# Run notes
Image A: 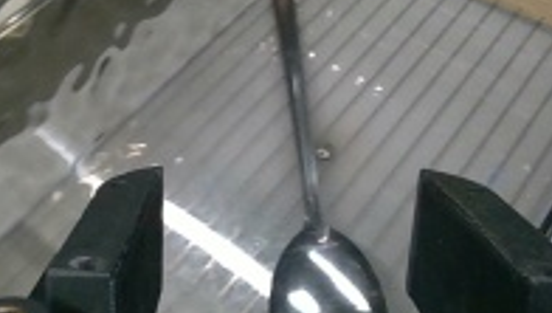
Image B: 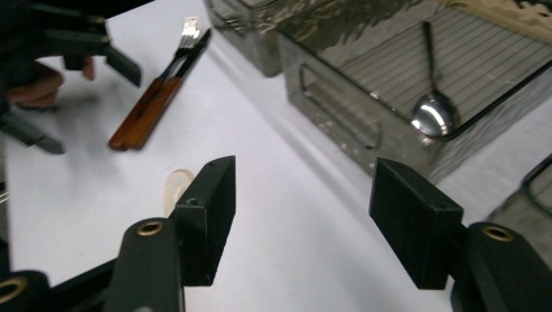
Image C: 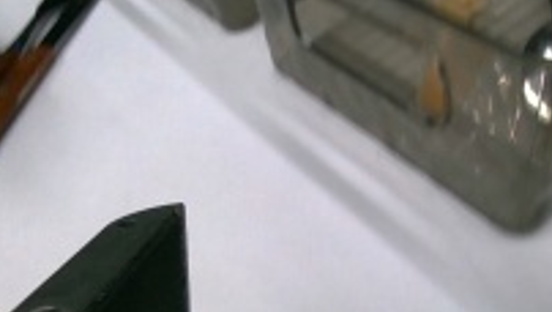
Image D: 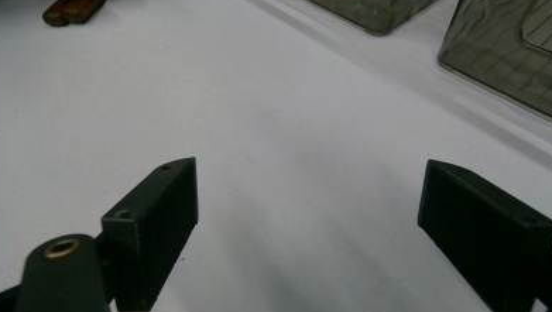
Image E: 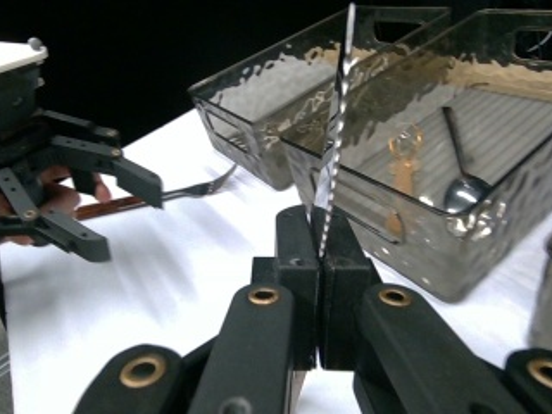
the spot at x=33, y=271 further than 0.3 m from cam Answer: yes
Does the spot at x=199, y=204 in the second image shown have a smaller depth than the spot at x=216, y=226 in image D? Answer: yes
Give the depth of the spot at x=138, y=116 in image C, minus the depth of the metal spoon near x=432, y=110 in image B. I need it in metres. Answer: 0.052
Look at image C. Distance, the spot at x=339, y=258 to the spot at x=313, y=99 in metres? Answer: 0.087
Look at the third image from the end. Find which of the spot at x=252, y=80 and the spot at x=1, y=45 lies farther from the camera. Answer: spot at x=1, y=45
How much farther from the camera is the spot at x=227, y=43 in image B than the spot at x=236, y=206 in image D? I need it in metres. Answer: 0.211
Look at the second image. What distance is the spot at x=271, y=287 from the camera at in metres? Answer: 0.181
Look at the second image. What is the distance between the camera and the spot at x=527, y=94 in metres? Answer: 0.177
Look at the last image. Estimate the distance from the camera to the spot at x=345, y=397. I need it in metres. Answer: 0.206
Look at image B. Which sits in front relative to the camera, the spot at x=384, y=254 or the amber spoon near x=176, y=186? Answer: spot at x=384, y=254
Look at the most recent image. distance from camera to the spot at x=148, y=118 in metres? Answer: 0.927
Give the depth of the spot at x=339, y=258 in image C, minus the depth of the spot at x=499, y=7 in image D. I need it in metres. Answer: 0.060
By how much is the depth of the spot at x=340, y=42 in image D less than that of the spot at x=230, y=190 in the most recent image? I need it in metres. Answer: 0.182
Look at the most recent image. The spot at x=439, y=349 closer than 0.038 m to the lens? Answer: no
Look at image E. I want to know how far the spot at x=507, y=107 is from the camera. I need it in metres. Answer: 0.362
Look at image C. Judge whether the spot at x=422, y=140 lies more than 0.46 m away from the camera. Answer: no
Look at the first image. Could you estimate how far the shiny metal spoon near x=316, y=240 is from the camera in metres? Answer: 0.202
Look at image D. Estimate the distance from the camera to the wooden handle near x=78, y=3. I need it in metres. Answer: 0.248
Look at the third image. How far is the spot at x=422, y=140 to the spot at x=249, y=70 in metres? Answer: 0.111
